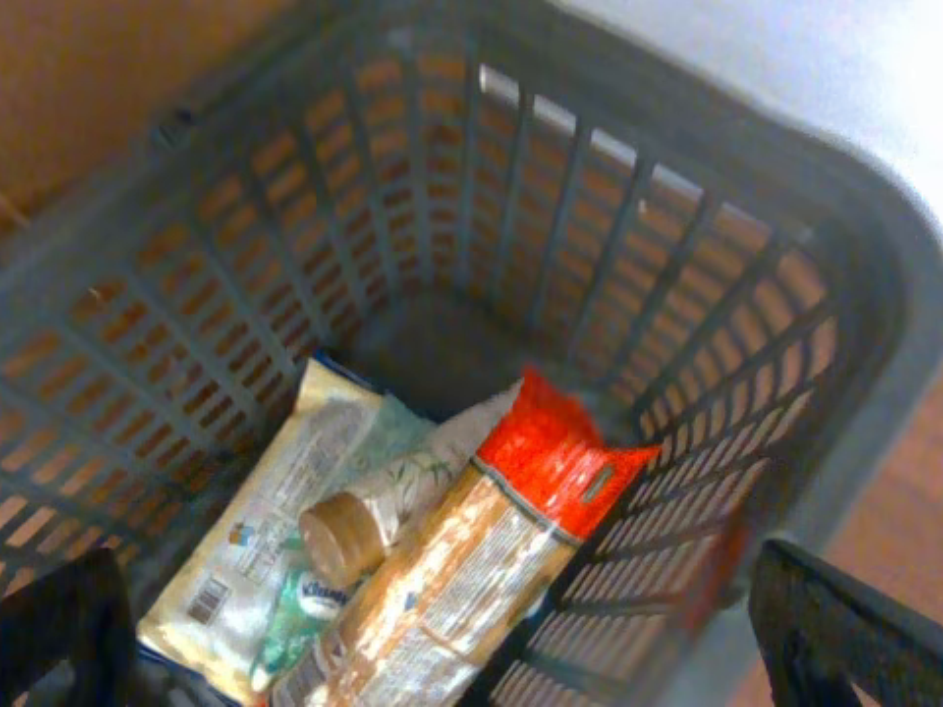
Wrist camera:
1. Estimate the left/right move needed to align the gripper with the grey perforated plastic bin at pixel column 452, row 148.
Right 4 millimeters.
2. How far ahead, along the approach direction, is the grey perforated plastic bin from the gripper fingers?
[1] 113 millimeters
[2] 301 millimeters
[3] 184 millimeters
[2] 301 millimeters
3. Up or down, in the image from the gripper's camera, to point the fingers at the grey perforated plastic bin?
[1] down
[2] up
[2] up
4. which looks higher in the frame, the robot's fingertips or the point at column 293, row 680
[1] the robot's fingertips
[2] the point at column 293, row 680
[1] the robot's fingertips
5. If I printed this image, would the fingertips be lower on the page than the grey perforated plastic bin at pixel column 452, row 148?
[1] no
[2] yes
[2] yes
